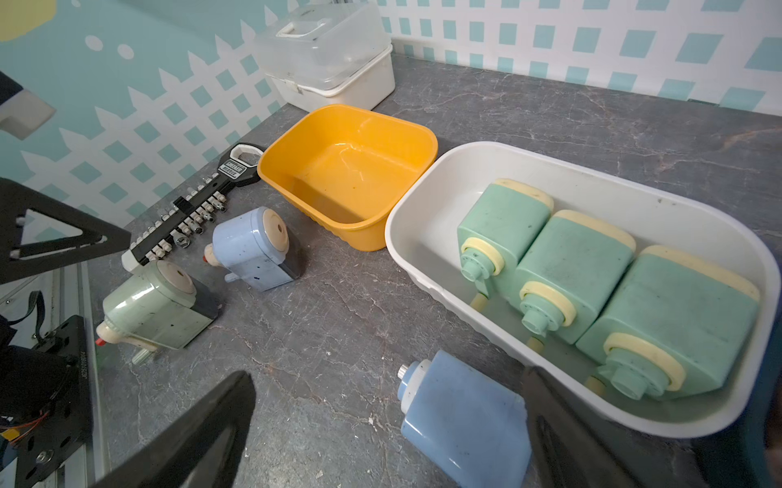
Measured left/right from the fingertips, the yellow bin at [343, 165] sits 3 inches left.
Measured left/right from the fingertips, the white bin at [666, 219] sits 9 inches right.
